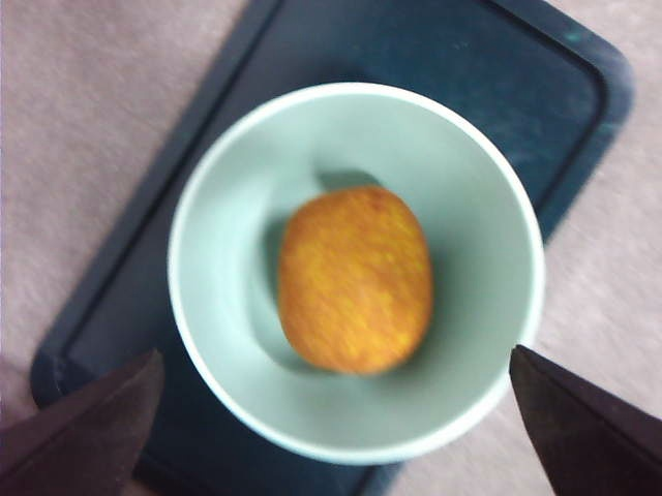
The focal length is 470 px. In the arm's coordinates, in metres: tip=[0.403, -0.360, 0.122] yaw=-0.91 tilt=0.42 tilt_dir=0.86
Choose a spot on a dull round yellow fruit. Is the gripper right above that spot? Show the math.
Dull round yellow fruit: pixel (355, 271)
Spot straight below the gripper: (352, 338)
Gap right in the picture ≈ 0.002 m
Gap up in the picture ≈ 0.024 m
Picture right, in the arm's axes = (cos(yaw), sin(yaw)) = (cos(-0.91), sin(-0.91)) = (0.614, -0.790)
Picture up, in the arm's axes = (-sin(yaw), cos(yaw)) = (0.790, 0.614)
Move = gap right × picture right + gap up × picture up = 0.002 × (0.614, -0.790) + 0.024 × (0.790, 0.614) = (0.020, 0.013) m
New position = tip + move = (0.403, -0.360) + (0.020, 0.013) = (0.423, -0.347) m
Length of the move = √(0.020² + 0.013²) = 0.024 m
Lined up (within 0.02 m)? 0.024 ≥ 0.02, so no
